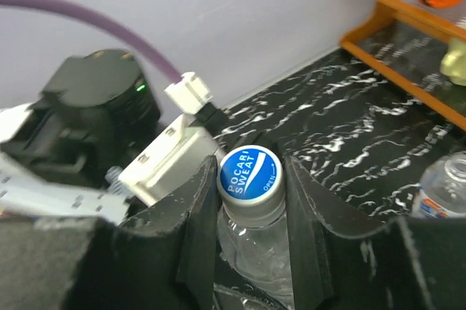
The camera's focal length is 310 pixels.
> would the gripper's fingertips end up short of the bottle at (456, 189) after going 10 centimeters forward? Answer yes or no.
no
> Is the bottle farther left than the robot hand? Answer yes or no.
no
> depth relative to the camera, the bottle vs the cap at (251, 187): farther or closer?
farther
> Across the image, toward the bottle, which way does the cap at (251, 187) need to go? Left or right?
right
